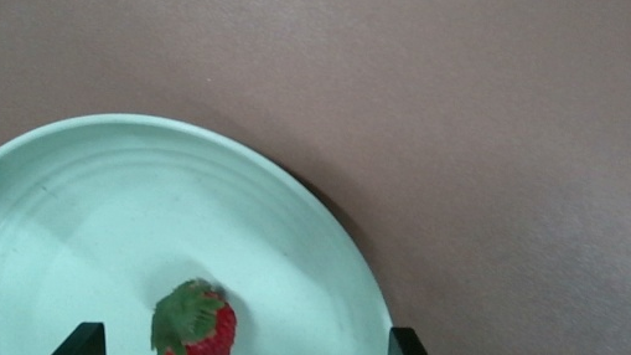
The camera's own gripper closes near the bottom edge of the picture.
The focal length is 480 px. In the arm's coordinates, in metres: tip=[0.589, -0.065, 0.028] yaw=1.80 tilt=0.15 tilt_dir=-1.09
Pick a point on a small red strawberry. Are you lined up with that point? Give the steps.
Small red strawberry: at (192, 337)
Where the gripper would land: (263, 316)
Offset right in the image: about -0.021 m
Offset up in the image: about 0.002 m
Image right, in the arm's axes = (cos(yaw), sin(yaw)) = (cos(1.80), sin(1.80)) = (-0.227, 0.974)
Image up, in the arm's axes = (-sin(yaw), cos(yaw)) = (-0.974, -0.227)
Move = offset right * image right + offset up * image up = -0.021 * (-0.227, 0.974) + 0.002 * (-0.974, -0.227) = (0.003, -0.021) m
New position = tip + move = (0.589, -0.065) + (0.003, -0.021) = (0.592, -0.086) m
Distance to move = sqrt(0.003^2 + (-0.021)^2) = 0.021 m
Lined up (within 0.02 m)? 0.021 >= 0.02, so no
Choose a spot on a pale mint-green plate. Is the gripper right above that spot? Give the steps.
Pale mint-green plate: at (91, 215)
Where the gripper would land: (263, 316)
Offset right in the image: about -0.072 m
Offset up in the image: about 0.040 m
Image right, in the arm's axes = (cos(yaw), sin(yaw)) = (cos(1.80), sin(1.80)) = (-0.227, 0.974)
Image up, in the arm's axes = (-sin(yaw), cos(yaw)) = (-0.974, -0.227)
Move = offset right * image right + offset up * image up = -0.072 * (-0.227, 0.974) + 0.040 * (-0.974, -0.227) = (-0.023, -0.079) m
New position = tip + move = (0.589, -0.065) + (-0.023, -0.079) = (0.566, -0.144) m
Distance to move = sqrt((-0.023)^2 + (-0.079)^2) = 0.082 m
Lined up (within 0.02 m)? 0.082 >= 0.02, so no
